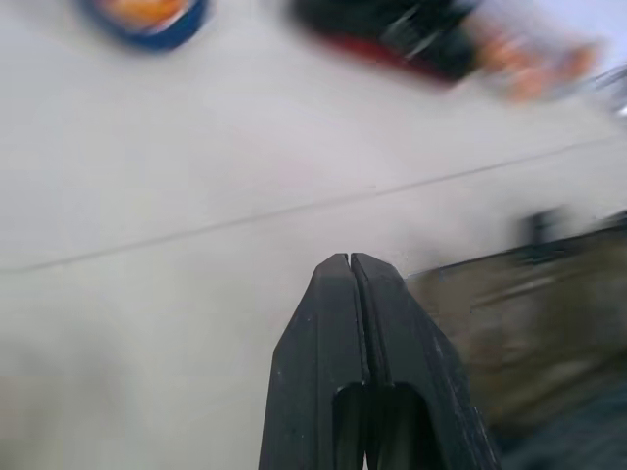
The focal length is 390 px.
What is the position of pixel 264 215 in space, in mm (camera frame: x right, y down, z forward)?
(-32, -13, 246)

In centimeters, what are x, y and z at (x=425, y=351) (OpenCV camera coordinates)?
(1.9, 1.9, 6.4)

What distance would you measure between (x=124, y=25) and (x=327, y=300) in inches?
12.97

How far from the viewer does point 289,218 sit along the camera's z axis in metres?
0.250

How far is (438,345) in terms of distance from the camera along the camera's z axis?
0.066 m

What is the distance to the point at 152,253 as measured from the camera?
20.8 cm

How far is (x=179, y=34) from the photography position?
0.327 m

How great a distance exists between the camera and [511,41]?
49.3 cm

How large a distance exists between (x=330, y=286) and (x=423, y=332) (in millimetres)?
20

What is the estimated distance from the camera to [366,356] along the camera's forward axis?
0.064 m

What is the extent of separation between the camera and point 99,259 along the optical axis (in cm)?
19.8

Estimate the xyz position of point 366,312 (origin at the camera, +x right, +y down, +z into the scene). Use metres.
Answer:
(0.010, 0.014, 0.071)

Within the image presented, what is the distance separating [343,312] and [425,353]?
1.6 centimetres

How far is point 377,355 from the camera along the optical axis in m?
0.063

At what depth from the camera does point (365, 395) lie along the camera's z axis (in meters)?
0.061

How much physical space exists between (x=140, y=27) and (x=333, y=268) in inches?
12.60
